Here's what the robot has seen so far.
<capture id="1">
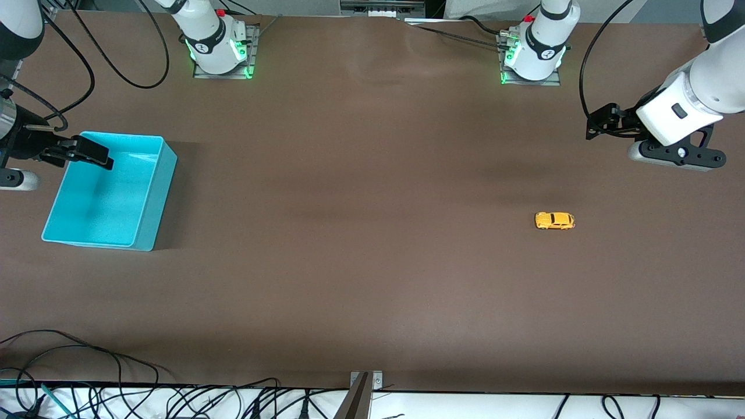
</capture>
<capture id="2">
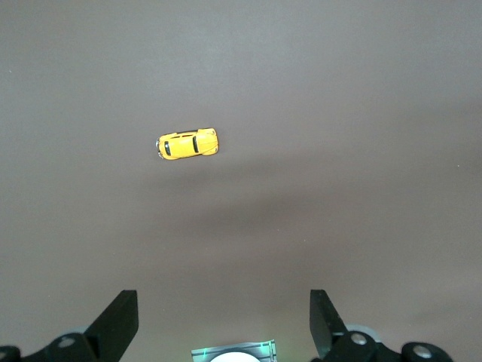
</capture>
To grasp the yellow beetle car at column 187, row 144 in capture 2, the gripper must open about 4.4 cm.
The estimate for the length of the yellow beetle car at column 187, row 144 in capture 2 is 11.0 cm.
